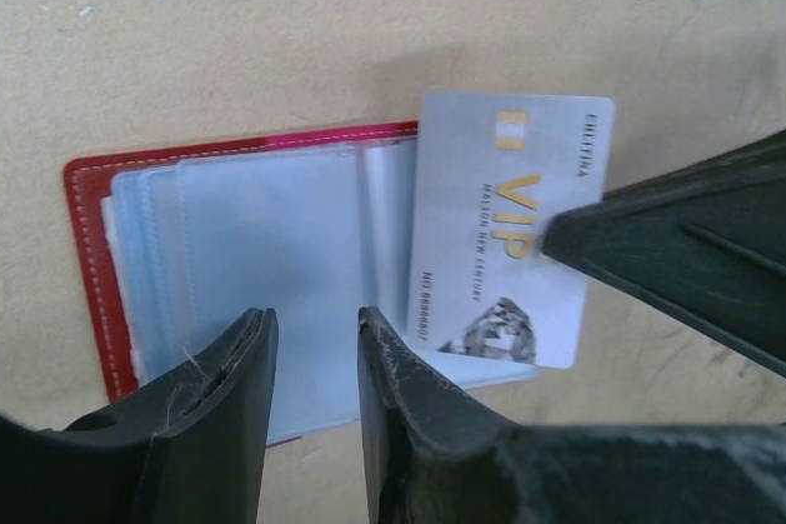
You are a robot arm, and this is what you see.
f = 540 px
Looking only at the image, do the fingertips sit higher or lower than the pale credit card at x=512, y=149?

Lower

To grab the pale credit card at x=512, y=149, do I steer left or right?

Right

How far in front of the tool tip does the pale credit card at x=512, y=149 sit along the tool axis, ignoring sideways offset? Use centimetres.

~4.2 centimetres

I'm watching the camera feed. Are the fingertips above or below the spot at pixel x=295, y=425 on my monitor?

Above

